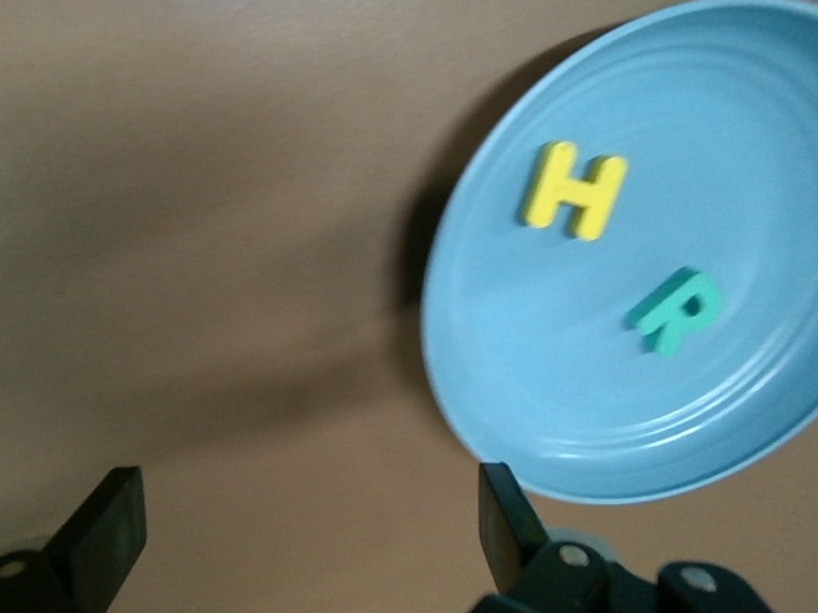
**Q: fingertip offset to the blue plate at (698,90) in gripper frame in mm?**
136 millimeters to the right, 117 millimeters up, 51 millimeters forward

